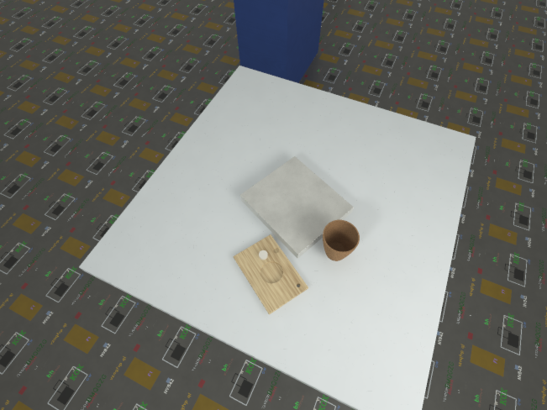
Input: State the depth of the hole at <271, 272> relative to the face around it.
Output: 0.3 in
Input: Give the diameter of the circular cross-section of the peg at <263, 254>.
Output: 0.8 in
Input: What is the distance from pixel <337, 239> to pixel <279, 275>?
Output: 6.4 in
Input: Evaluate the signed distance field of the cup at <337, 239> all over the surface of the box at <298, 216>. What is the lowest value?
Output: 0.6 in
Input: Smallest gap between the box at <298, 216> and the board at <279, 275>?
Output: 0.3 in
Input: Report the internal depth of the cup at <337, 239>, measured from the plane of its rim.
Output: 3.2 in
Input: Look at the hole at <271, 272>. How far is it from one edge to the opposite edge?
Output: 2.0 in
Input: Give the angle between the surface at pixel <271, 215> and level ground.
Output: 0 deg
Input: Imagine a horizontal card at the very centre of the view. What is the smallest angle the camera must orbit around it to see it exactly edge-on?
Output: 59 deg
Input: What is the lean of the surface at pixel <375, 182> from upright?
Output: 90 deg
